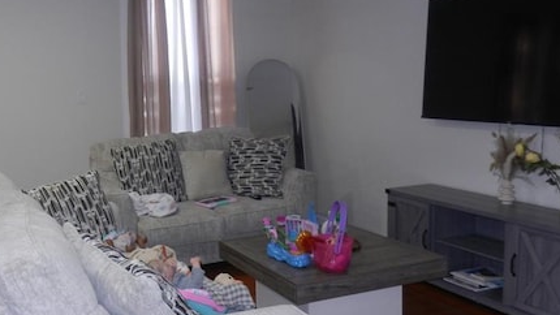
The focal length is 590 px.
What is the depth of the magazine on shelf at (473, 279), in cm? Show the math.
Endpoints: (446, 282), (502, 278)
Actual size: about 34.3 cm
Apparent size = sqrt((502 - 446)^2 + (282 - 278)^2) = 56 px
Distance from the camera = focal length * actual size / apparent size = 590 * 34.3 / 56 = 361.4 cm
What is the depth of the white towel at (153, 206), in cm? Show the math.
Endpoints: (132, 203), (178, 205)
Actual size: about 31.3 cm
Apparent size = sqrt((178 - 132)^2 + (205 - 203)^2) = 46 px
Distance from the camera = focal length * actual size / apparent size = 590 * 31.3 / 46 = 401.5 cm
